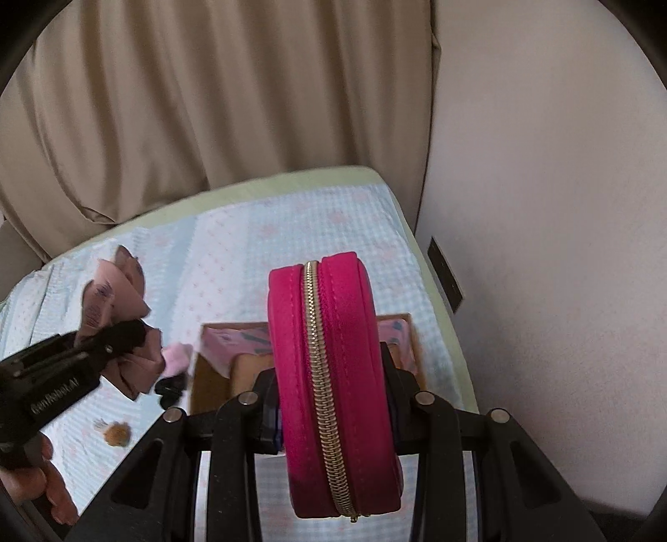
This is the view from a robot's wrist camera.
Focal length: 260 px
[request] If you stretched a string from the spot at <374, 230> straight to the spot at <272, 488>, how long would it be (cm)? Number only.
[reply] 55.0
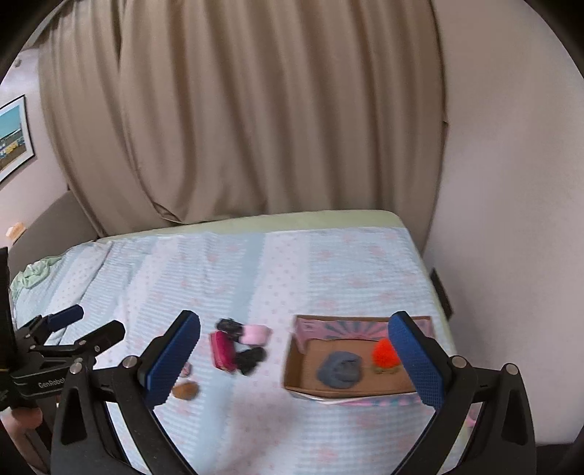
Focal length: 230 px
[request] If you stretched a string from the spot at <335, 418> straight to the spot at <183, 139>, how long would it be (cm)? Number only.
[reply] 109.9
